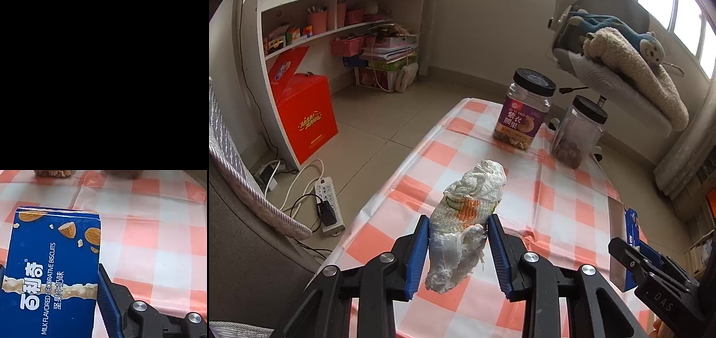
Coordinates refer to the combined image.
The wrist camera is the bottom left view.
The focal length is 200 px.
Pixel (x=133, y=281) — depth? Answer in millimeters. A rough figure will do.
Approx. 264 millimetres.
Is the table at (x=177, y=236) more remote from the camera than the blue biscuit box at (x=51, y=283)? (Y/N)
Y.
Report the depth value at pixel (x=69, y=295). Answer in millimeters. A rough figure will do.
Approx. 107 millimetres.
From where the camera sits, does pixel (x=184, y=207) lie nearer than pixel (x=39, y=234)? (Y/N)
N.
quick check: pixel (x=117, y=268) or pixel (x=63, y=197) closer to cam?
Pixel (x=117, y=268).
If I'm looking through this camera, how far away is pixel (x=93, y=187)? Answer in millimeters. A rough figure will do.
Approx. 359 millimetres.
